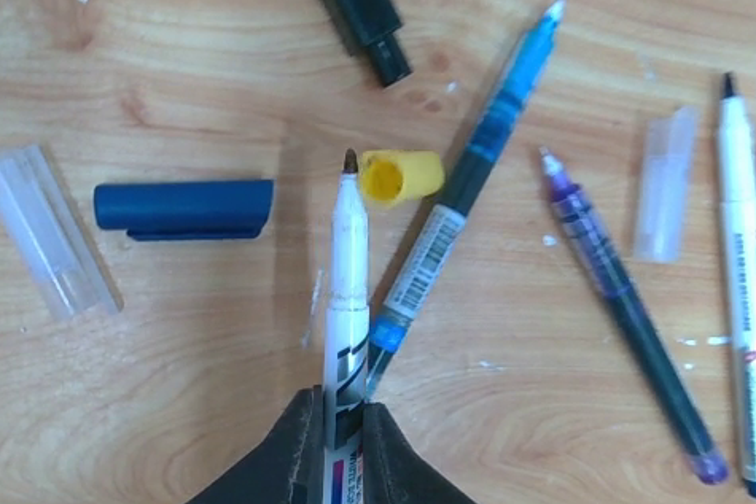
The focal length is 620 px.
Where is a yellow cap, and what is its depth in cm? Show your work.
Pixel: (395, 175)
Edge pixels: (402, 151), (402, 201)
Size in pixels = 201 − 151 = 50 px
Physical size ≈ 1.1 cm
Depth = focal length × physical size / size in pixels = 620 × 1.1 / 50 = 13.6 cm
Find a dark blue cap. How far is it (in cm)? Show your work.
Pixel: (226, 209)
Edge pixels: (94, 212), (269, 208)
Size in pixels = √((269 − 94)² + (212 − 208)²) = 175 px
Physical size ≈ 4.1 cm
Depth = focal length × physical size / size in pixels = 620 × 4.1 / 175 = 14.5 cm
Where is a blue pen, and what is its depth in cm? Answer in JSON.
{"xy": [430, 252], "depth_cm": 16.3}
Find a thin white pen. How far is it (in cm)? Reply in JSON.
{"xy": [346, 339], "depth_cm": 13.6}
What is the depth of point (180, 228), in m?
0.150
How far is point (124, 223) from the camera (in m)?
0.147
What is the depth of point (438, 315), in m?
0.176
